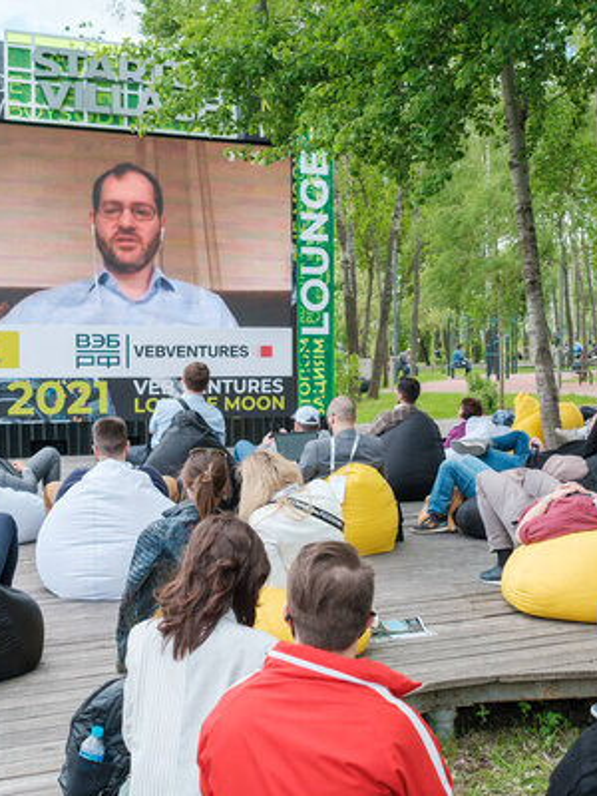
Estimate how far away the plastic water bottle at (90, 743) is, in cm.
284.2
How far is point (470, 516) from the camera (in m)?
7.730
